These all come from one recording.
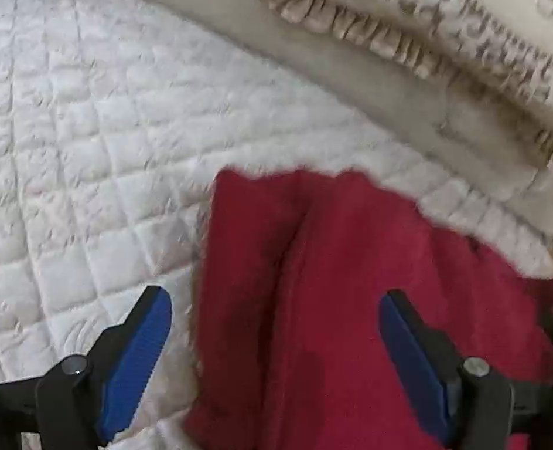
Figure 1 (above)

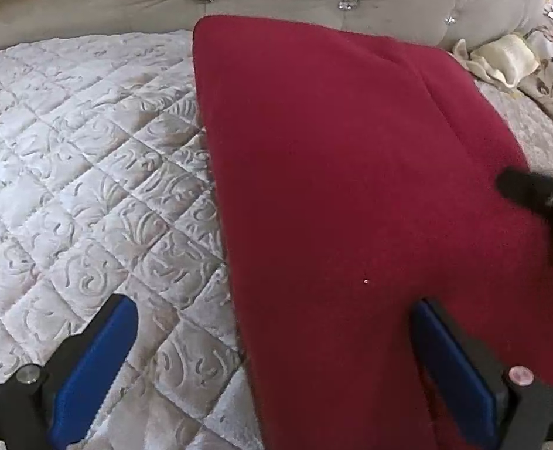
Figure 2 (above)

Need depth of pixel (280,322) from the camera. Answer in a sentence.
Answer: The range from the camera to pixel (280,322) is 104 millimetres.
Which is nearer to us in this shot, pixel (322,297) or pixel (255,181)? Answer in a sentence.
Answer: Looking at pixel (322,297) and pixel (255,181), the camera sits closer to pixel (322,297).
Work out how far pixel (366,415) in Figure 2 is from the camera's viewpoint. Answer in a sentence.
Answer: Relative to the camera, pixel (366,415) in Figure 2 sits at a depth of 93 millimetres.
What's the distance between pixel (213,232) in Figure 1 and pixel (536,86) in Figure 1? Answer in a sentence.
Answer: The distance separating pixel (213,232) in Figure 1 and pixel (536,86) in Figure 1 is roughly 298 millimetres.
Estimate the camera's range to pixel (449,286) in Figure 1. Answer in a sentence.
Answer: The camera is separated from pixel (449,286) in Figure 1 by 241 millimetres.
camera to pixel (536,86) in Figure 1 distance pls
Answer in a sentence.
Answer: Relative to the camera, pixel (536,86) in Figure 1 sits at a depth of 239 millimetres.
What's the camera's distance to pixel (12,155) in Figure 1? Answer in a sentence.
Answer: The camera is separated from pixel (12,155) in Figure 1 by 172 millimetres.
